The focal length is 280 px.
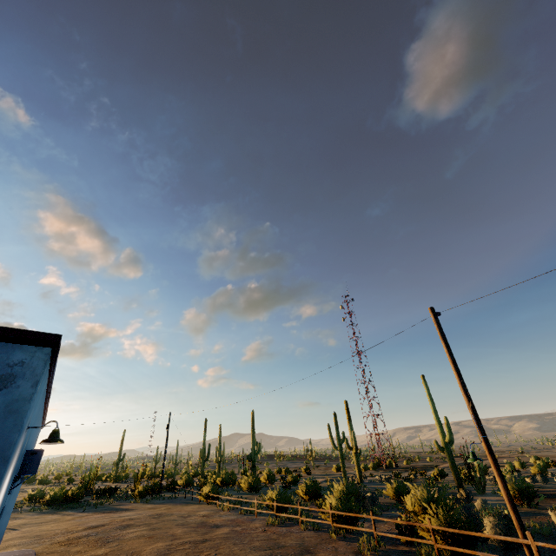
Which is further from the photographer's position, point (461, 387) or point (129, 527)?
point (129, 527)

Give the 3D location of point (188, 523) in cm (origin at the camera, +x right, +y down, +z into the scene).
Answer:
(-533, 1469, 1664)

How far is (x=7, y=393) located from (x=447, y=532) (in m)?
12.5

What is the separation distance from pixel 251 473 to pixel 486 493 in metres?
24.4

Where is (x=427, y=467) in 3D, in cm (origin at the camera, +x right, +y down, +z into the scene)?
(3979, 5040, 7381)

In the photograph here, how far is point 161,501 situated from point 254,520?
17.6m

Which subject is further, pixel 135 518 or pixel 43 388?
pixel 135 518

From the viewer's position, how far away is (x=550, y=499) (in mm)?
21422

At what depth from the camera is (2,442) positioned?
4.45 meters

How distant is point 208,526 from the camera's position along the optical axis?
50.7ft

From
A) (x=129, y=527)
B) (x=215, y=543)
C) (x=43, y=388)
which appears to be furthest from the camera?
(x=129, y=527)

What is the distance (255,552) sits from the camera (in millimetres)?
10219

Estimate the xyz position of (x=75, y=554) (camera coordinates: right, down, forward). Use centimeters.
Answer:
(-836, 1141, 1146)

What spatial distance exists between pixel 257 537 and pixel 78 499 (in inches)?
1103

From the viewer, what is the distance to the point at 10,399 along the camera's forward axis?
15.5ft

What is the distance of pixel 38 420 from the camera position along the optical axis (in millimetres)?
9156

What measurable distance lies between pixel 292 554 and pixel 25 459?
358 inches

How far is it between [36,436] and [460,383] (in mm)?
16376

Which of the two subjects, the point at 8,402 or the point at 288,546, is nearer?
the point at 8,402

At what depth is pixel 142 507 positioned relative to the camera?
25188mm

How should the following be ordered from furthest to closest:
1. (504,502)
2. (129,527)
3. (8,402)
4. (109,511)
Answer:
(109,511) → (504,502) → (129,527) → (8,402)

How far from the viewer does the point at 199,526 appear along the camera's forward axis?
51.5 feet

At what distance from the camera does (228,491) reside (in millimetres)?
33125
